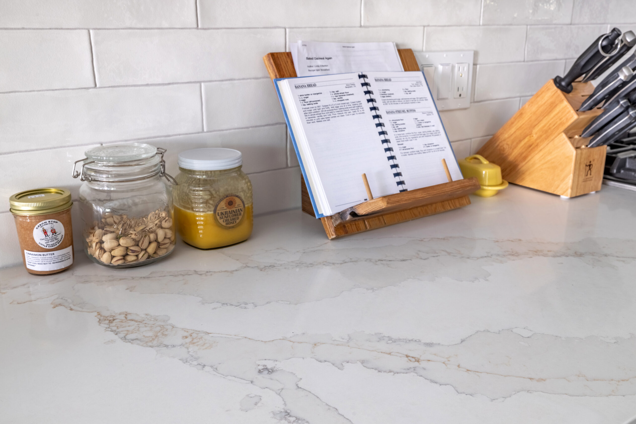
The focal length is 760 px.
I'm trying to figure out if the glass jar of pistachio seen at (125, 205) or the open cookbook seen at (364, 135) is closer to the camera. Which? glass jar of pistachio
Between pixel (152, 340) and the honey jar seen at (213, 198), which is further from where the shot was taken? honey jar seen at (213, 198)
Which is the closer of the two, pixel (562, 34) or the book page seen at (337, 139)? book page seen at (337, 139)
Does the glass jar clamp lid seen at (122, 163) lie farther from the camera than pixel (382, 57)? No
